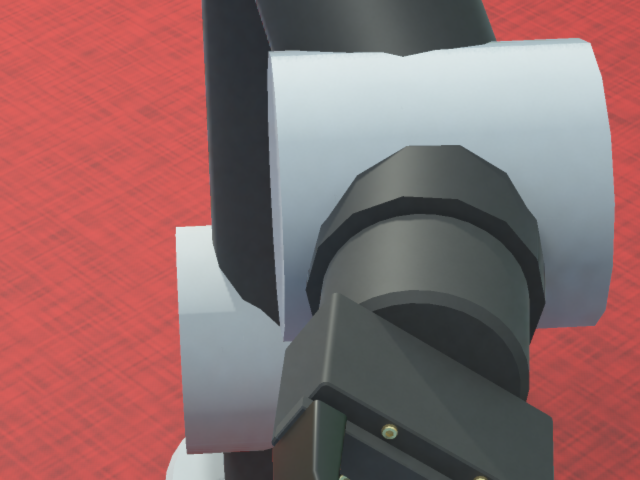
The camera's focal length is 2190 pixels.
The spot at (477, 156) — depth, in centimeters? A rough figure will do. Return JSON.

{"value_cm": 77}

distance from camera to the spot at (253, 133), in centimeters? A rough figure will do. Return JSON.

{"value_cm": 94}

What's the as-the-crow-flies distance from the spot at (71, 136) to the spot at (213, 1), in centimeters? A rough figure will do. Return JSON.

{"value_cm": 51}

